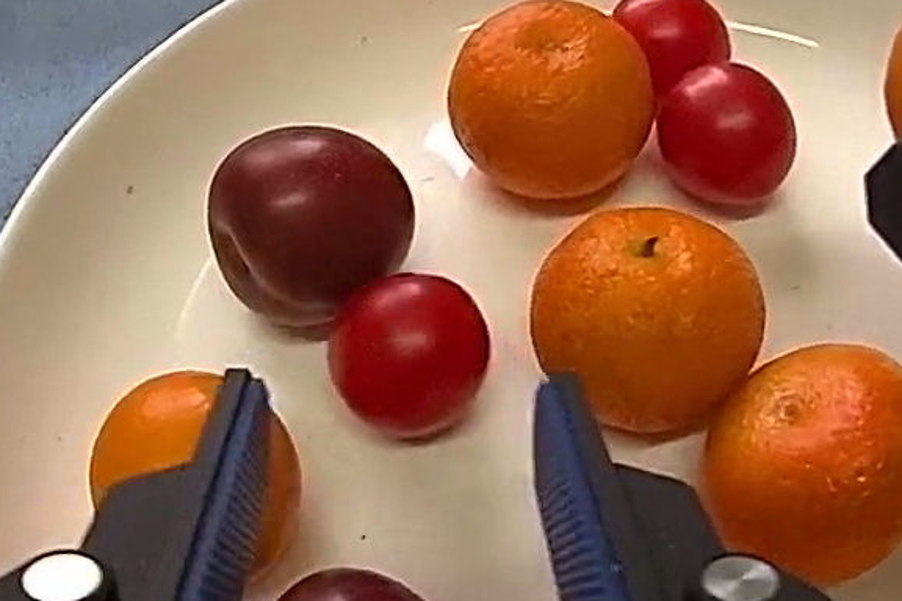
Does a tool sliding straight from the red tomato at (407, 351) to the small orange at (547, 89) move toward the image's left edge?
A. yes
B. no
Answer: B
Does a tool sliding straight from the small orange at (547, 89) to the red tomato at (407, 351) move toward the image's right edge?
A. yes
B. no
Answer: B
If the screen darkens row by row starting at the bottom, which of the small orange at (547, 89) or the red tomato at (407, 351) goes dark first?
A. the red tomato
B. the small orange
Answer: A
